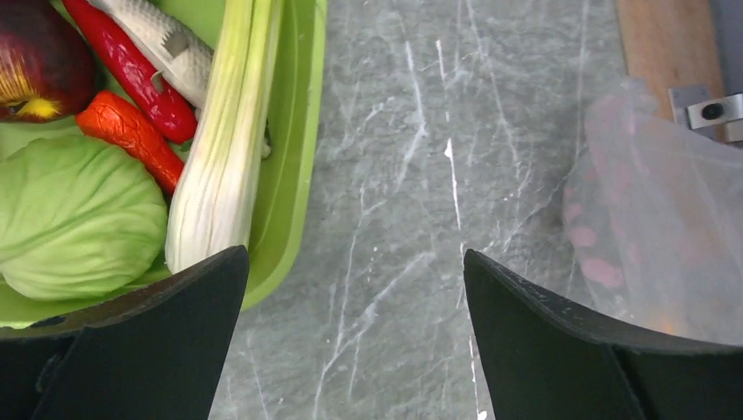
can u tell if the lime-green plastic tray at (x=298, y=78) is left or right of gripper left
What's the depth to the lime-green plastic tray? In centimetres, please. 29.5 cm
Question for the scene: gripper goes 8 cm ahead in its facing direction — is the green cabbage still beyond it? (Y/N) N
how much do we shift the wrist sideways to center the fingers on the green cabbage
In centimetres, please. 15.6 cm left
